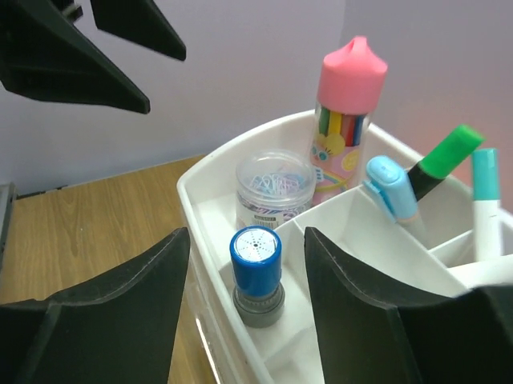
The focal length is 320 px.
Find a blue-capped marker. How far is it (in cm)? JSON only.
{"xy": [255, 246], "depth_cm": 16.5}
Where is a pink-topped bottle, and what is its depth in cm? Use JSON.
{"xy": [353, 74], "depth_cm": 19.4}
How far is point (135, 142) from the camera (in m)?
0.676
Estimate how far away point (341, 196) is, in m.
0.212
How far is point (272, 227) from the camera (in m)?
0.224
